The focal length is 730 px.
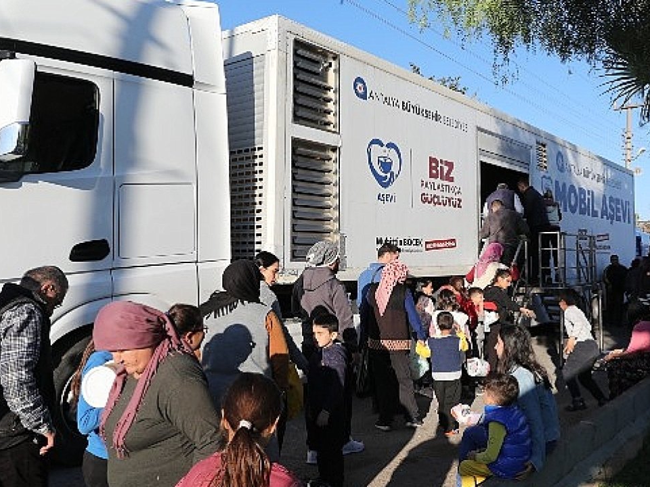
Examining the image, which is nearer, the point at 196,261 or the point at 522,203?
the point at 196,261

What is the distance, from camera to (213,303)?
402 centimetres

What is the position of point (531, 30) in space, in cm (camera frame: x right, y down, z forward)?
(216, -222, 755)

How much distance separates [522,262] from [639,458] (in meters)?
5.50

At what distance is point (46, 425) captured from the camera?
11.1 ft

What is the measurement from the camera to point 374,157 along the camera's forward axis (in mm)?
7647

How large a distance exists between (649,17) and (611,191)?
1173 cm

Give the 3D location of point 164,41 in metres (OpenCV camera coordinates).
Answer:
(-1.17, -1.48, 5.45)

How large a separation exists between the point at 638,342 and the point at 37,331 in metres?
5.65

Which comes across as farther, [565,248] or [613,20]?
[565,248]

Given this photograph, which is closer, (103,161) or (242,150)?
(103,161)

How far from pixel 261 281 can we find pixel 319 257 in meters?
1.89

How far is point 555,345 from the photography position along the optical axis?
1184 centimetres

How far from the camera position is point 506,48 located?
8.04 metres

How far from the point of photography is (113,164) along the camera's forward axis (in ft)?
16.5

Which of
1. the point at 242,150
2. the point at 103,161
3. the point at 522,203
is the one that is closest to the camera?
the point at 103,161

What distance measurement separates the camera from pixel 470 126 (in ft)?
32.2

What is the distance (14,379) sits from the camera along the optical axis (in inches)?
130

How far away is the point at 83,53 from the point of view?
4.93 meters

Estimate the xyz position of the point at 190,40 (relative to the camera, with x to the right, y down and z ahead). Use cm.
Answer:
(-102, -154, 563)

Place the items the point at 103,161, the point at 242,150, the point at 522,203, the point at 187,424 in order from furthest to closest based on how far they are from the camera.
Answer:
the point at 522,203
the point at 242,150
the point at 103,161
the point at 187,424

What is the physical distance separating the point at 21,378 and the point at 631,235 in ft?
64.6

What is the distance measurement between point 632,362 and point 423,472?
2.83 metres
